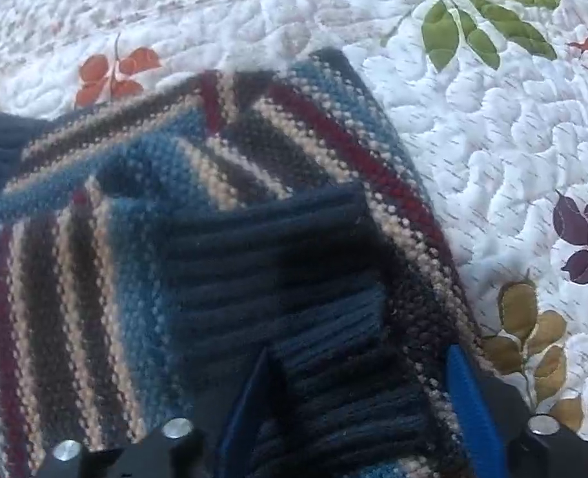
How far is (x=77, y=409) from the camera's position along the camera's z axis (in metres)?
0.116

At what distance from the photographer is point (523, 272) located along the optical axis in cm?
14.7

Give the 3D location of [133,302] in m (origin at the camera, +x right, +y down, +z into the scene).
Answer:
(-0.055, 0.021, 0.125)

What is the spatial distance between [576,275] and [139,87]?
0.239 m

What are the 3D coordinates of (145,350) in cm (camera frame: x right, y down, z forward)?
(-5.0, 3.6, 12.1)

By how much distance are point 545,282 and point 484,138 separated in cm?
7.3

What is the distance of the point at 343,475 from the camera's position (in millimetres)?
107

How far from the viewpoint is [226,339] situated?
120 mm

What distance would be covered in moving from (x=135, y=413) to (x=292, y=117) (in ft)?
0.406

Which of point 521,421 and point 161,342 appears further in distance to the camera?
point 161,342

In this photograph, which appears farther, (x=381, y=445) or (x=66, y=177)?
(x=66, y=177)

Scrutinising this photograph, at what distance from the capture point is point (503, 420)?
0.232ft

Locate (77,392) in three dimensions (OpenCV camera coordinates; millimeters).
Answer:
(-79, 53, 118)

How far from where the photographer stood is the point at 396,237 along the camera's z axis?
0.124m

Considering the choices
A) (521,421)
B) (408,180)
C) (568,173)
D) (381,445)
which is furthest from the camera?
(568,173)

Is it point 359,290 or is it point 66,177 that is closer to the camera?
point 359,290

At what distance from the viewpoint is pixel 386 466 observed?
10.5 centimetres

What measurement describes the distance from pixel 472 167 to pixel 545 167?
4.0cm

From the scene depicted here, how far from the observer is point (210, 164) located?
0.454ft

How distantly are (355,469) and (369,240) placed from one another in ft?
0.240

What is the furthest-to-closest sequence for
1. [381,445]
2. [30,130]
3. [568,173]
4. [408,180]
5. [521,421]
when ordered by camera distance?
1. [30,130]
2. [568,173]
3. [408,180]
4. [381,445]
5. [521,421]

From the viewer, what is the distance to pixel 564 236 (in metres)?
0.149

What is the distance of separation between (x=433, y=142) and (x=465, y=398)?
11.8 centimetres
